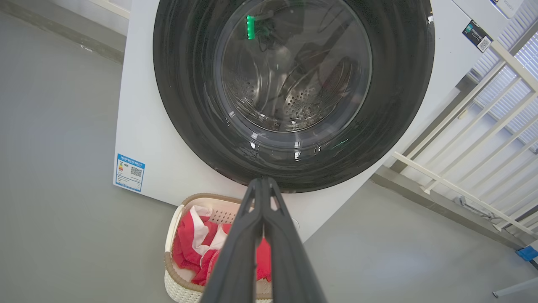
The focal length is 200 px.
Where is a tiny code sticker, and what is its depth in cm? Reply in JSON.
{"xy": [129, 167], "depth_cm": 47.9}
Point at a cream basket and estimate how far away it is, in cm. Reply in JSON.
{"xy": [183, 291], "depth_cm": 32.0}
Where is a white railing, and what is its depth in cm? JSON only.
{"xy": [490, 199], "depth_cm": 134.7}
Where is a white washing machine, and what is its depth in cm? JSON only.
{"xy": [279, 89], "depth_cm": 40.7}
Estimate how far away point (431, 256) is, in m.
0.942
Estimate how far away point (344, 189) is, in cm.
50.1
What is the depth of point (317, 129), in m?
0.441
